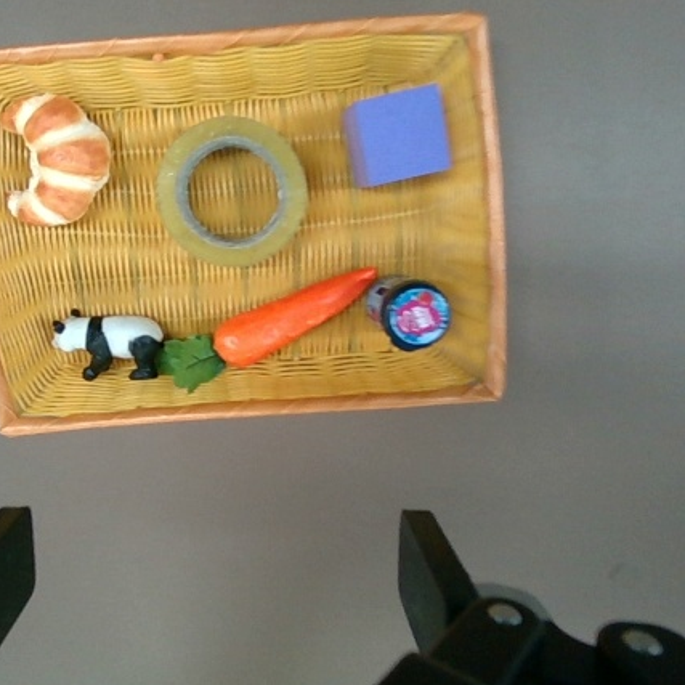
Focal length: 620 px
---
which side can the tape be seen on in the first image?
Left.

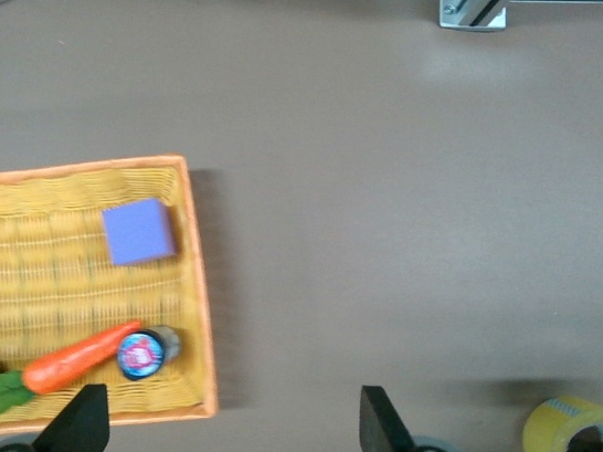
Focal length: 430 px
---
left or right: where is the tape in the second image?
Right.

